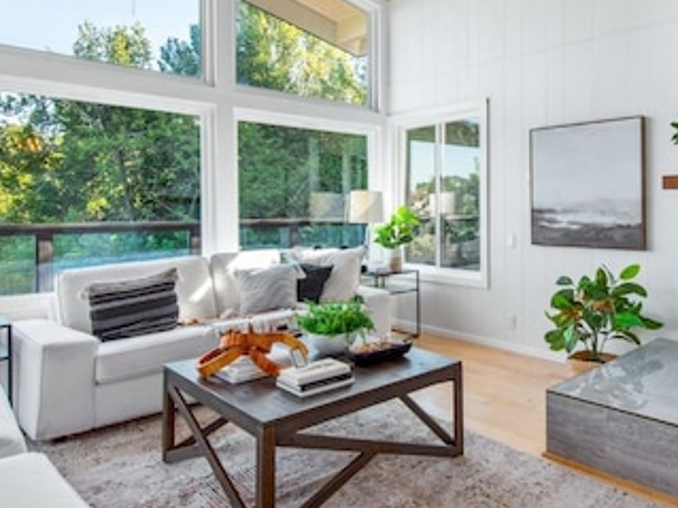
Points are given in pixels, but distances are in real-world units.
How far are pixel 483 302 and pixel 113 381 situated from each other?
273cm

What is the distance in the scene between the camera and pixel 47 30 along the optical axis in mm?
4179

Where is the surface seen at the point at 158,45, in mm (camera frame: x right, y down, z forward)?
(-1300, -1589, 4559)

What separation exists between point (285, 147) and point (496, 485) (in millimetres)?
3633

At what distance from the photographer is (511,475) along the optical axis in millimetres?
2480

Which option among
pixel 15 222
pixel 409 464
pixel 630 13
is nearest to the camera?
pixel 409 464

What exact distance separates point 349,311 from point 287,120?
2.93 m

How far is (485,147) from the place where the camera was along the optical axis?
4.57m

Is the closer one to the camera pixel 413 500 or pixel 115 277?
pixel 413 500

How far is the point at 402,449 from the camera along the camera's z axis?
2604 mm

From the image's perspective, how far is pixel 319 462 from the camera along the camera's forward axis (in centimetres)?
280

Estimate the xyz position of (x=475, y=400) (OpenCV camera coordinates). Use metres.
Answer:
(0.85, 0.90, 3.42)

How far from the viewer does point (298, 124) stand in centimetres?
526

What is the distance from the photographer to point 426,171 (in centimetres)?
534

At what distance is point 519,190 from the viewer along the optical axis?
4.32m

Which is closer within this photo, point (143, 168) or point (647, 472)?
point (647, 472)

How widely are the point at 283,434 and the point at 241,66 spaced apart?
3.58 meters

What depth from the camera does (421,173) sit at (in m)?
5.39

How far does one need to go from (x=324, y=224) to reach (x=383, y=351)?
9.67 ft

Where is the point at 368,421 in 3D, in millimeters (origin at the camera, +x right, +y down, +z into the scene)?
(195, 909, 3177)

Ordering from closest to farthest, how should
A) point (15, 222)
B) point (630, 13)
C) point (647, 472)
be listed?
point (647, 472)
point (630, 13)
point (15, 222)

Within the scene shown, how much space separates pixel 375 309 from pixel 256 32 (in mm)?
2571

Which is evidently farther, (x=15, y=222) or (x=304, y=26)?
(x=304, y=26)
